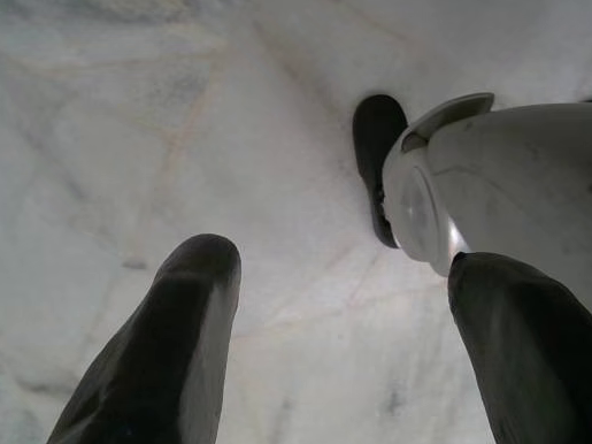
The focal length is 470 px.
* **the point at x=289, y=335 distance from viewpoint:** 66.3 cm.
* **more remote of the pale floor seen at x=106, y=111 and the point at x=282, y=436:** The point at x=282, y=436.
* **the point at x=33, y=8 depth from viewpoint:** 58.3 cm.
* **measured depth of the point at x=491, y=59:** 56.2 cm.
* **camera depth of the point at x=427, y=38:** 56.0 cm.
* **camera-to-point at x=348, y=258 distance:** 63.2 cm.
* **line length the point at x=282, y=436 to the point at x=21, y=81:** 60.8 cm.
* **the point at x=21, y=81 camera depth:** 60.5 cm.
